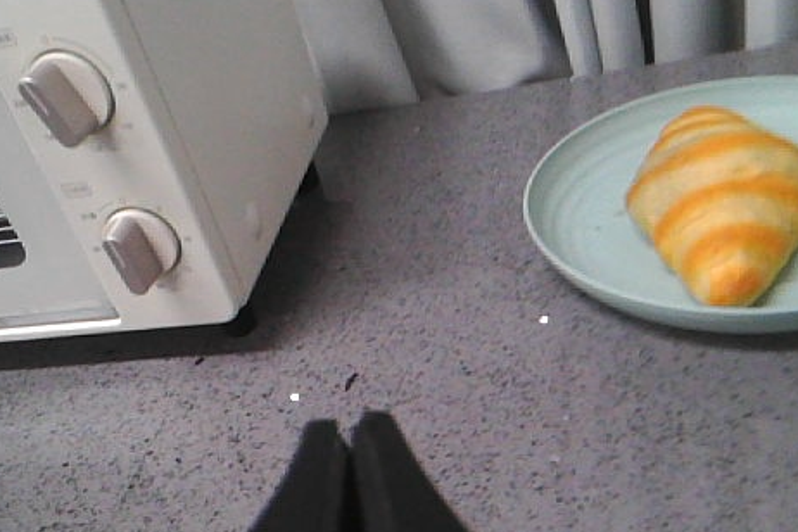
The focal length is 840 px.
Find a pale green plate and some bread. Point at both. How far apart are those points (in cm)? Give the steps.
Pale green plate: at (584, 225), depth ≈ 44.1 cm
Bread: at (724, 204), depth ≈ 36.1 cm
Offset across the image ≈ 3.8 cm
Depth offset = 44.1 − 36.1 = 8.0 cm
Total distance = √(offset across the image² + depth offset²) = √(3.8² + 8.0²) = 8.9 cm
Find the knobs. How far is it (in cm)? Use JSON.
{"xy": [66, 95], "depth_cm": 34.4}
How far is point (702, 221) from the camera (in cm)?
36.4
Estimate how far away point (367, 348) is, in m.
0.41
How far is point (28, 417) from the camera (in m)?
0.44
